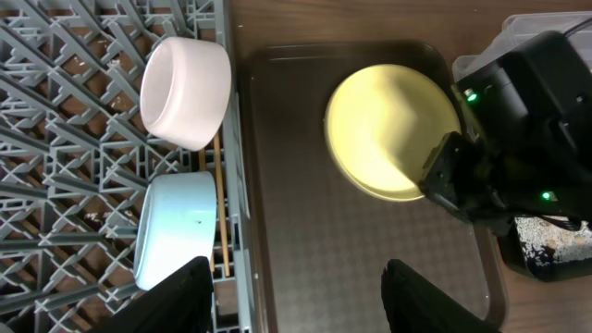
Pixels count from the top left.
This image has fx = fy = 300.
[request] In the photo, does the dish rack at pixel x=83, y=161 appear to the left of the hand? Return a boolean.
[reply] true
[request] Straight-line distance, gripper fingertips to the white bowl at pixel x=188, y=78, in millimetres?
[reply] 227
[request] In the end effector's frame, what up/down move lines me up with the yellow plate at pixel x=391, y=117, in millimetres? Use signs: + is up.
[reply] -49
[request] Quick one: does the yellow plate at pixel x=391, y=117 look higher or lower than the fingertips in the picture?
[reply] higher
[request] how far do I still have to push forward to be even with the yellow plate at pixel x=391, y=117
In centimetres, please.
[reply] 33.3
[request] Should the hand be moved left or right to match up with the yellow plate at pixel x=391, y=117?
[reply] right
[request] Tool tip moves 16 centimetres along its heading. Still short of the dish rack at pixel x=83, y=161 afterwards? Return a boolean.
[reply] true
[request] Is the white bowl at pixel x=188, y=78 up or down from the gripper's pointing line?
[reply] up
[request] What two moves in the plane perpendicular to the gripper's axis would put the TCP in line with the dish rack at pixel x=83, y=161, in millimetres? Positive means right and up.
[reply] (-247, -73)
